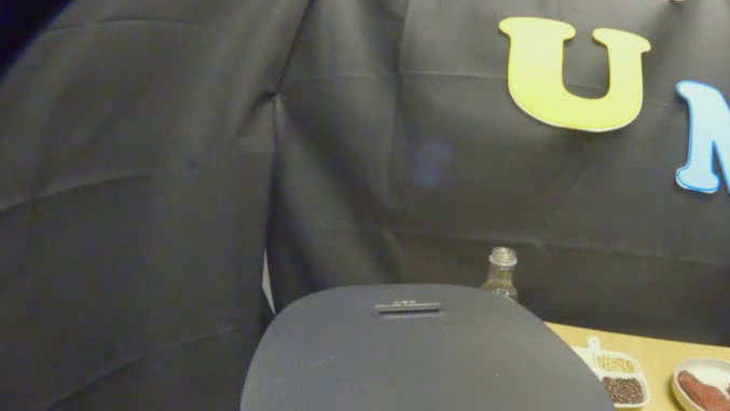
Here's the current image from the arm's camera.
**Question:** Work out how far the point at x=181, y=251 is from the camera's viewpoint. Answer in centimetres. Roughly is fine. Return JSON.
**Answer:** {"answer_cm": 66}

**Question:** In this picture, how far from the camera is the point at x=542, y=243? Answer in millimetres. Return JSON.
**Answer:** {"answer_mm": 662}

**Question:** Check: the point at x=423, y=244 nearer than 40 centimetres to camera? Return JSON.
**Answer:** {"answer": false}

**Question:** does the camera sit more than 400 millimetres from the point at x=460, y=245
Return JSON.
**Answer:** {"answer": true}

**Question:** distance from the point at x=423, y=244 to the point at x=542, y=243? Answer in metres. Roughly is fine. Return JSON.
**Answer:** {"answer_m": 0.27}

